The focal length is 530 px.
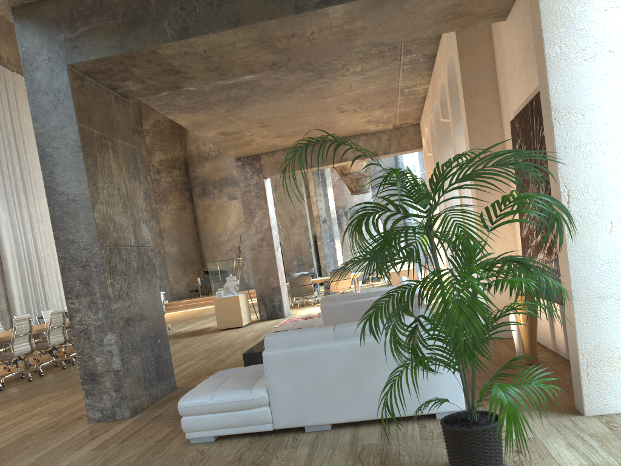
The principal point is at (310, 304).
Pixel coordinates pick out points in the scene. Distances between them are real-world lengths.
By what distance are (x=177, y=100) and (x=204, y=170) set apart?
19266 mm

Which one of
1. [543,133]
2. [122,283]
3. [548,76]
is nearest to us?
[548,76]

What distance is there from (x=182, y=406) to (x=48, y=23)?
3.65 meters

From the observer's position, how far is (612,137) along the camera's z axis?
3133 mm

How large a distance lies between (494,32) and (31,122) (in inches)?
658

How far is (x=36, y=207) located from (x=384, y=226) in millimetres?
17566

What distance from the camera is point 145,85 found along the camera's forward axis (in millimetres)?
5518

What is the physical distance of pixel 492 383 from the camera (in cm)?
258

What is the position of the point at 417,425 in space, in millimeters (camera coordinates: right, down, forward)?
(727, 814, 3618)

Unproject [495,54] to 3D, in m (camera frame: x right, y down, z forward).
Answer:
(2.03, -2.73, 5.83)

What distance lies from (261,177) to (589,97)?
9791 millimetres

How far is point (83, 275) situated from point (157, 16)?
2.38 meters

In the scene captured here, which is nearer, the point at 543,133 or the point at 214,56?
the point at 543,133

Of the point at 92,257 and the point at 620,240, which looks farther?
the point at 92,257

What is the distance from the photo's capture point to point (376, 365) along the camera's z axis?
3682 mm

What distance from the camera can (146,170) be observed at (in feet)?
86.7

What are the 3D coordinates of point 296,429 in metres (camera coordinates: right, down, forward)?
(-0.10, 0.92, 3.91)

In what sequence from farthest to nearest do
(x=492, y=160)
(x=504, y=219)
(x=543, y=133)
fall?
1. (x=504, y=219)
2. (x=543, y=133)
3. (x=492, y=160)

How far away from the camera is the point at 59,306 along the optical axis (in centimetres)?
1783

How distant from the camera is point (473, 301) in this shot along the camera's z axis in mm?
2229

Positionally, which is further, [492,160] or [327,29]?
[327,29]

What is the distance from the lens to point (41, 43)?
15.7ft

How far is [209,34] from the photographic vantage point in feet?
15.0
